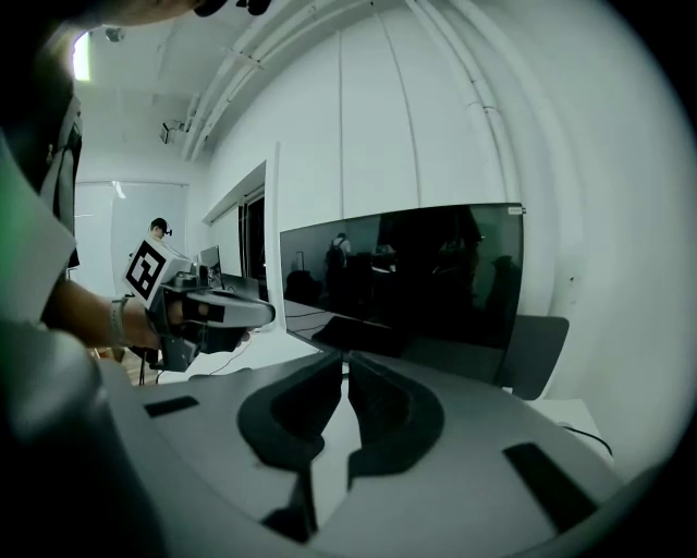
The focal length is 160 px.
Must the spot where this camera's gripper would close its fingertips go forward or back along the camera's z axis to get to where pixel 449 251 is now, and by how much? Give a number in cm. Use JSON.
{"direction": "forward", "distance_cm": 14.5}

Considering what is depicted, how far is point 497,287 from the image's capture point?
21.0 cm

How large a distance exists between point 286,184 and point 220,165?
5.644 ft

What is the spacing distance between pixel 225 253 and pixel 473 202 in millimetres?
2430

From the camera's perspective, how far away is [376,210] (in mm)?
567

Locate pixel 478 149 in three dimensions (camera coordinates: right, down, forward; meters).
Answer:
(0.395, -0.366, 0.346)

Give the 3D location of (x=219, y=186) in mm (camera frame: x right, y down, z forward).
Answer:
(-1537, -1017, 1553)

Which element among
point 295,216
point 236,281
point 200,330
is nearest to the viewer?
point 200,330

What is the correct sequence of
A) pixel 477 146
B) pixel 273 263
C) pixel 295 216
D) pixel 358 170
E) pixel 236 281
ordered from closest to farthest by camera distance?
pixel 477 146, pixel 358 170, pixel 295 216, pixel 273 263, pixel 236 281

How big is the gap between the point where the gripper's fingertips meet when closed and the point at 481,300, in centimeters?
25.9

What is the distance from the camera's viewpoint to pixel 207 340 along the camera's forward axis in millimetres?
164

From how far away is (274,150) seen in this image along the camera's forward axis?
0.839 m

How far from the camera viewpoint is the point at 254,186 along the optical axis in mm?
1276

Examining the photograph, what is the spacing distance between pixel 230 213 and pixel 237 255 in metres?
0.584

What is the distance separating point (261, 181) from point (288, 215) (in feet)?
2.295

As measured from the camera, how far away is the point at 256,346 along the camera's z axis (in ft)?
2.116

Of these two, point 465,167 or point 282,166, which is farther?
point 282,166

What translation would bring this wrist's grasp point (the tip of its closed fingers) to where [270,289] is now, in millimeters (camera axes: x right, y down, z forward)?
(-465, 57, 848)

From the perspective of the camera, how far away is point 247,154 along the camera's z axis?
1102mm

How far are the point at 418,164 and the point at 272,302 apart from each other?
1.010m

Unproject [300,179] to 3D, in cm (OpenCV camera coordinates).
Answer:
(-24.3, -47.4, 76.5)

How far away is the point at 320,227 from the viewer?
0.420 meters

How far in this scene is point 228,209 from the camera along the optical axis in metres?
1.732

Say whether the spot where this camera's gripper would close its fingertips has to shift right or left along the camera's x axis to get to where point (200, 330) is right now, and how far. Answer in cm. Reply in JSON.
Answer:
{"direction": "left", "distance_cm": 17.2}

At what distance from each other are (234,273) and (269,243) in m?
1.183

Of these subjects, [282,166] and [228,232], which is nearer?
[282,166]

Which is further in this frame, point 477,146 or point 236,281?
point 236,281
